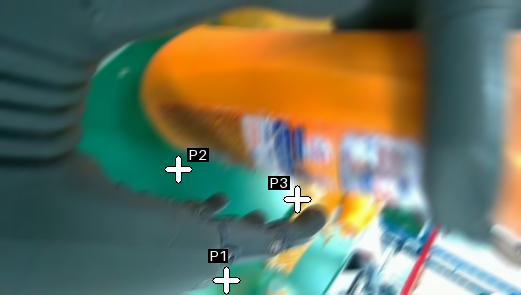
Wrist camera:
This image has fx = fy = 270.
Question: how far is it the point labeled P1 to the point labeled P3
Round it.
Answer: 15 centimetres

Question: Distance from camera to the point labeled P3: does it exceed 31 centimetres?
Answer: Yes

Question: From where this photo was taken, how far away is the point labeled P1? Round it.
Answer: 36 centimetres

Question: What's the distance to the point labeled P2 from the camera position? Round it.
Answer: 25 centimetres

